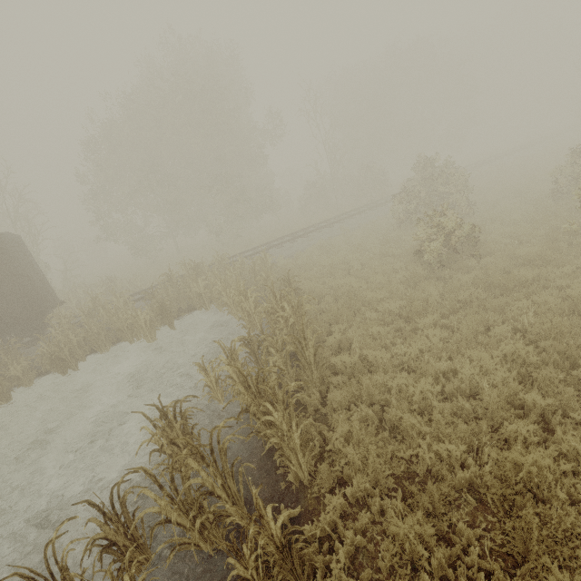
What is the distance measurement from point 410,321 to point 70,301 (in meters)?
18.4

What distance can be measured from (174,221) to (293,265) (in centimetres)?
1841

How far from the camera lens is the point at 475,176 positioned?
24.1m

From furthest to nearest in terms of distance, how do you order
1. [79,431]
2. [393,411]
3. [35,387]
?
[35,387], [79,431], [393,411]

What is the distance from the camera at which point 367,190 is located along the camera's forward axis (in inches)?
1044

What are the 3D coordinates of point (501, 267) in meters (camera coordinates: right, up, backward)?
(6.62, 0.73, -9.11)

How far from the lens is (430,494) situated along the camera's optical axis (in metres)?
3.91

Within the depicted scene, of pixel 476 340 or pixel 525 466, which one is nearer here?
pixel 525 466

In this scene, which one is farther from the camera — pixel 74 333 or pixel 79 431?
pixel 74 333

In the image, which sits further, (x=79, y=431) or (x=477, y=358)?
(x=79, y=431)

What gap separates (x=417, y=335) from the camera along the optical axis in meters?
7.16

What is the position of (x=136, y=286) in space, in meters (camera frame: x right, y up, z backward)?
(-10.15, 0.27, -19.16)

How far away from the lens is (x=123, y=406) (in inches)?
339

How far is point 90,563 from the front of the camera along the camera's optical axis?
4738 mm

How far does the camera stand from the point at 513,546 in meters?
3.40

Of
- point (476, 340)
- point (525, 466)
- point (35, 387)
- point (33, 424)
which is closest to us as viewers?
point (525, 466)

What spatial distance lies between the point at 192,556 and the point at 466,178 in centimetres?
1767

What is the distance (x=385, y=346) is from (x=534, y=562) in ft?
14.7

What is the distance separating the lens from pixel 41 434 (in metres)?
8.52

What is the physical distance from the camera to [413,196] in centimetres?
1579

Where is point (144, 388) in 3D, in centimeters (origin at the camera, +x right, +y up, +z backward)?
(-459, -310, -916)

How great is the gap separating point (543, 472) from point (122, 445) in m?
8.23
